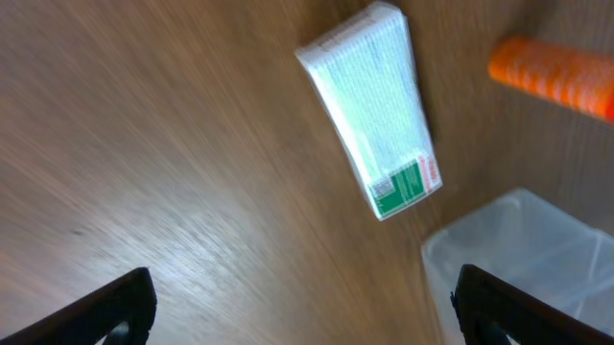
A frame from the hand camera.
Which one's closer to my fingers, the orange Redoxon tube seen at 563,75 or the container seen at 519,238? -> the orange Redoxon tube
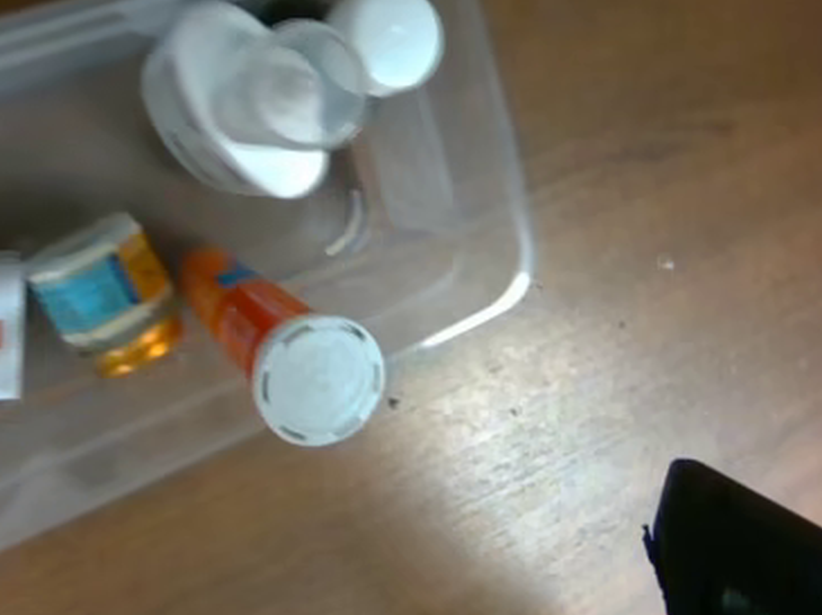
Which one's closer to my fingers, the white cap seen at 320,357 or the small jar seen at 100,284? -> the white cap
